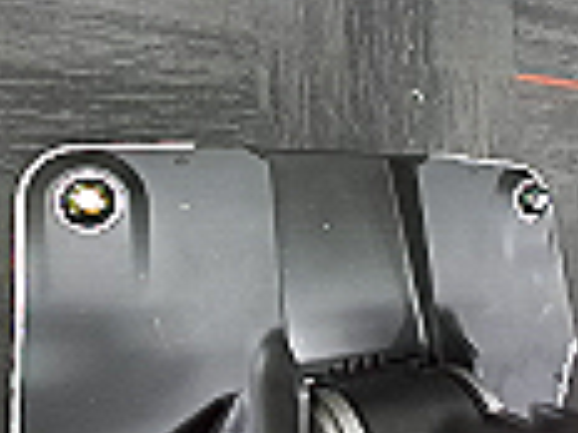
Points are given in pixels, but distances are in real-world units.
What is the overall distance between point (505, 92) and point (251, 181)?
2.579ft

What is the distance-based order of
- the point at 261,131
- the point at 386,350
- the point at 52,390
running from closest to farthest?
the point at 52,390, the point at 386,350, the point at 261,131

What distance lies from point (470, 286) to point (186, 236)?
353 millimetres

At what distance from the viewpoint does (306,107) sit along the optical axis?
80.2cm

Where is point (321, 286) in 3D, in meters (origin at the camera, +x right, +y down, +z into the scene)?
(0.037, 0.079, 0.501)

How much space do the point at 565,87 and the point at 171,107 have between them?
0.940 metres

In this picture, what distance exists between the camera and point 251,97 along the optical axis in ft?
2.499

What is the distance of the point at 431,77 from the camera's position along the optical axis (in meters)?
0.919

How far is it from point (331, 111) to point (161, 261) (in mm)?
506

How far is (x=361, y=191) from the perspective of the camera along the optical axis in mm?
555

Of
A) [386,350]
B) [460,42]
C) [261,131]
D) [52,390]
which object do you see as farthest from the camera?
[460,42]

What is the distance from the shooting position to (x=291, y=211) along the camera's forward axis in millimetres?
511

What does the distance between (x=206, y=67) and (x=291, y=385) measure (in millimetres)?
534

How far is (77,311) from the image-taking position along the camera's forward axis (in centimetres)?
38.5

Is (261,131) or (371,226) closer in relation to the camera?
(371,226)

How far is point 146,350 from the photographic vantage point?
399 millimetres

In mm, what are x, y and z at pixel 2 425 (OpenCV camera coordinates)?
(-372, 272, 582)

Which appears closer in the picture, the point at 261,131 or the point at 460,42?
the point at 261,131

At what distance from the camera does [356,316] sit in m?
0.508

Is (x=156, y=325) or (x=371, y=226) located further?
(x=371, y=226)

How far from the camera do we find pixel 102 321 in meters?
0.391

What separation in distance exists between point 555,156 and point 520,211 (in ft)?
1.851

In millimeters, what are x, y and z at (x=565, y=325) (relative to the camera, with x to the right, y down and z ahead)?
(380, 151, 595)
